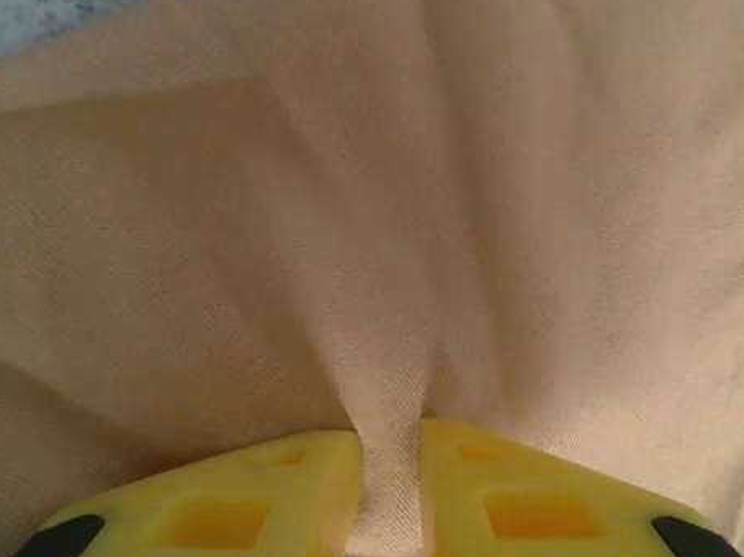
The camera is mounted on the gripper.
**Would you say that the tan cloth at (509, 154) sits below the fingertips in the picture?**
No.

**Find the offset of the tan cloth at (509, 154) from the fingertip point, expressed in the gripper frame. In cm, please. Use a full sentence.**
In gripper coordinates, the offset from the fingertips to the tan cloth is 1.6cm right, 4.5cm up and 0.4cm forward.

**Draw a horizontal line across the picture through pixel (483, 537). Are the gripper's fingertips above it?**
Yes.

